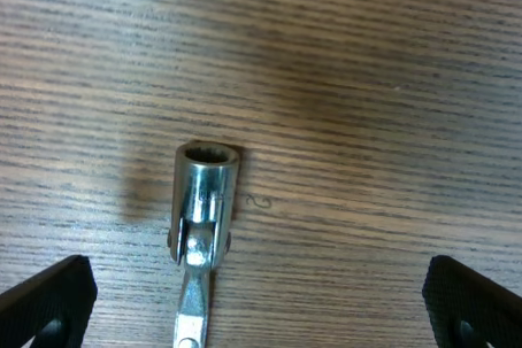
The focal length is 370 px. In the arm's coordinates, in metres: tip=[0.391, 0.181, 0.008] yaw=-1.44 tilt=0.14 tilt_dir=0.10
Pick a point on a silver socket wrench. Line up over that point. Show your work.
Silver socket wrench: at (201, 205)
Going straight down, the gripper lands at: (259, 230)
Error right in the picture ≈ -0.015 m
Error up in the picture ≈ 0.017 m
Picture right, in the arm's axes = (cos(yaw), sin(yaw)) = (cos(-1.44), sin(-1.44)) = (0.130, -0.991)
Picture up, in the arm's axes = (-sin(yaw), cos(yaw)) = (0.991, 0.130)
Move = error right * picture right + error up * picture up = -0.015 * (0.130, -0.991) + 0.017 * (0.991, 0.130) = (0.015, 0.017) m
New position = tip + move = (0.391, 0.181) + (0.015, 0.017) = (0.406, 0.198) m
Distance to move = sqrt(0.015^2 + 0.017^2) = 0.023 m
Already lined up (within 0.02 m)? 0.023 >= 0.02, so no
